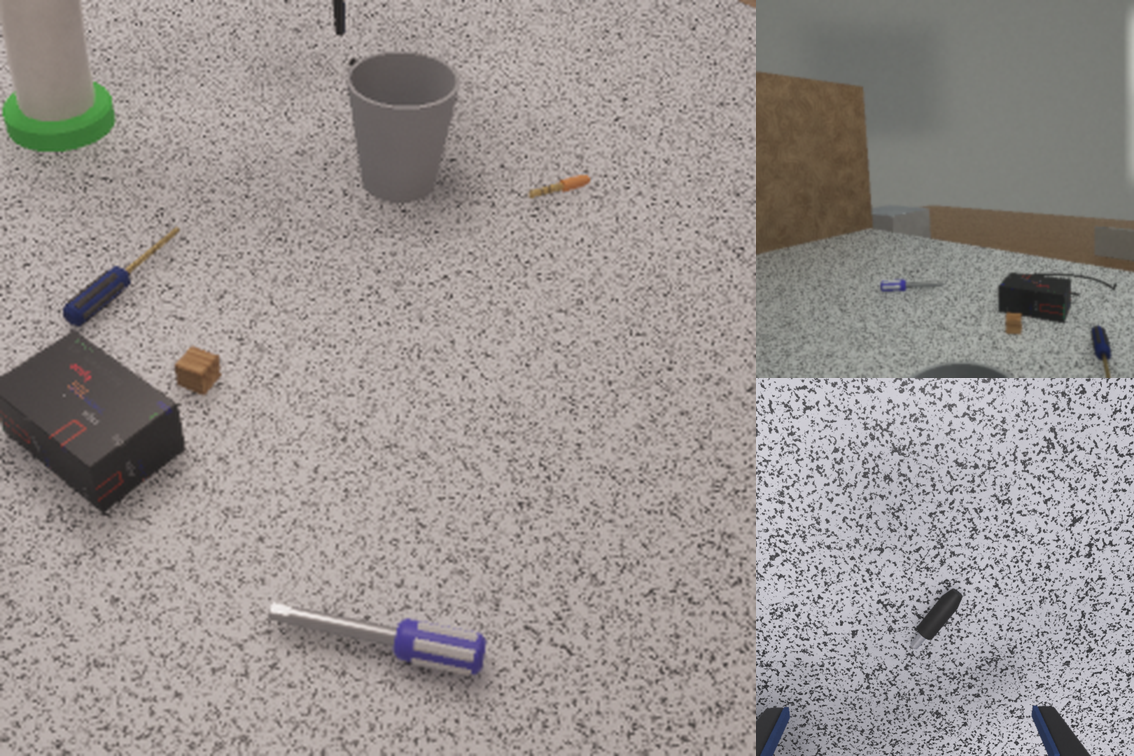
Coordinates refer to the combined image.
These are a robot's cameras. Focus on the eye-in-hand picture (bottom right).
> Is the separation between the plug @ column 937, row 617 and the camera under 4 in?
no
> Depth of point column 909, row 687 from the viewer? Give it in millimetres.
233 mm
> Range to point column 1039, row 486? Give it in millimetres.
198 mm
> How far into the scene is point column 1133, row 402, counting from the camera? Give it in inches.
7.4 in
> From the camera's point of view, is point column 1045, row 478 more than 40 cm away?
no
